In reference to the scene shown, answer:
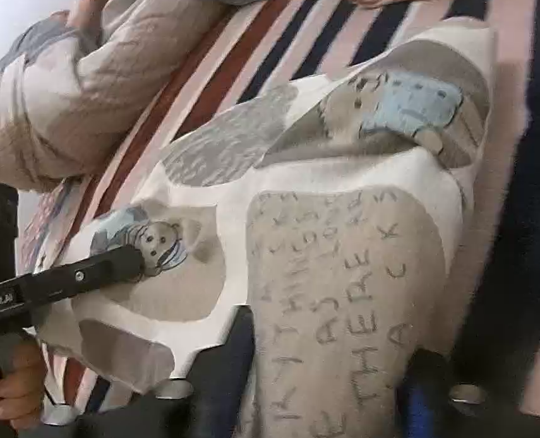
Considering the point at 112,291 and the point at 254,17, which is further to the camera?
the point at 254,17

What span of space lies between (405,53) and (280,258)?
0.104m

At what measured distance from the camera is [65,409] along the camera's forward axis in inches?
3.00

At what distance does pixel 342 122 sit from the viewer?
0.141 metres

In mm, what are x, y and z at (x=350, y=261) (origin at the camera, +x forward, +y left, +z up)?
(103, -22, -12)

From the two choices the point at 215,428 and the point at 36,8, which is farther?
the point at 36,8

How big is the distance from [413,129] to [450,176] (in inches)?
0.77

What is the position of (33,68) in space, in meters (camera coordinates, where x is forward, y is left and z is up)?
(0.546, 0.418, 0.256)

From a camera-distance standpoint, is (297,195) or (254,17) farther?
(254,17)

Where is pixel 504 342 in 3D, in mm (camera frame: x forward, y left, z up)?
(114, -82, -44)

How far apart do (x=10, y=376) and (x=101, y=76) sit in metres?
0.454

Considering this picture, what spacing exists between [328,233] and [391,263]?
21 mm

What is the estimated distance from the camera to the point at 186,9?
0.538m

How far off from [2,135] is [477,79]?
2.328 ft

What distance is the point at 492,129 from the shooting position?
157mm

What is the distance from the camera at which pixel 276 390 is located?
9.3 cm

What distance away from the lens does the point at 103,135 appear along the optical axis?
1.940 feet

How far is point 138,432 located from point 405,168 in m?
0.104

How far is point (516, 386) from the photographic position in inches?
4.05

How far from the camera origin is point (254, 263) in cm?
12.1

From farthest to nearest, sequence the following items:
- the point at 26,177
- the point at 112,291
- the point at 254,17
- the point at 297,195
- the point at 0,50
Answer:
the point at 0,50 → the point at 26,177 → the point at 254,17 → the point at 112,291 → the point at 297,195

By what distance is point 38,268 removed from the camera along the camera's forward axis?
707 mm

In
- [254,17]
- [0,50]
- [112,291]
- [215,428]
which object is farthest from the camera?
[0,50]
